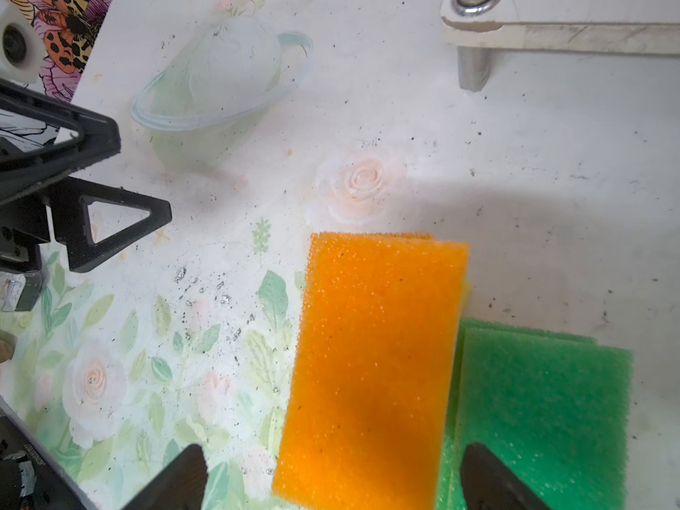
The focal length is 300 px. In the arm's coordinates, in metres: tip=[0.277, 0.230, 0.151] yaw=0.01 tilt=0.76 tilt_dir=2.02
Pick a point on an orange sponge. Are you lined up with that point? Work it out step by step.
Orange sponge: pixel (364, 419)
Going straight down, the gripper lands at: (367, 432)
Offset right in the picture ≈ -0.001 m
Offset up in the picture ≈ 0.005 m
Picture right, in the arm's axes = (cos(yaw), sin(yaw)) = (cos(0.01), sin(0.01)) = (1.000, 0.010)
Picture up, in the arm's axes = (-sin(yaw), cos(yaw)) = (-0.010, 1.000)
Move = offset right × picture right + offset up × picture up = -0.001 × (1.000, 0.010) + 0.005 × (-0.010, 1.000) = (-0.001, 0.005) m
Goal = tip + move = (0.277, 0.230) + (-0.001, 0.005) = (0.276, 0.235) m
Distance to move = √((-0.001)² + 0.005²) = 0.005 m
Lined up (within 0.02 m)? 0.005 < 0.02, so yes
